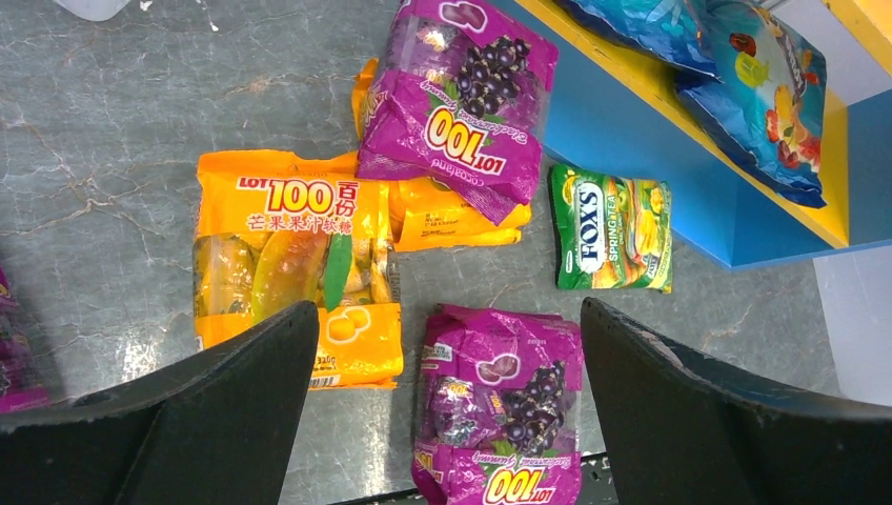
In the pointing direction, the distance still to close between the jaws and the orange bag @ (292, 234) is 11.8 centimetres.
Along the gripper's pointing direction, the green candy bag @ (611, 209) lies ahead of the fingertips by 27.1 centimetres.
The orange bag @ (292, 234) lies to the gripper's left.
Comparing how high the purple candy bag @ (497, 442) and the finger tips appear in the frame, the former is lower.
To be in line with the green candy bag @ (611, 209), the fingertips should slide 17.7 centimetres to the right.
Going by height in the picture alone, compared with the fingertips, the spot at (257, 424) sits lower.
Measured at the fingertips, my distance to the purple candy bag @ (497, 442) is 22.5 centimetres.
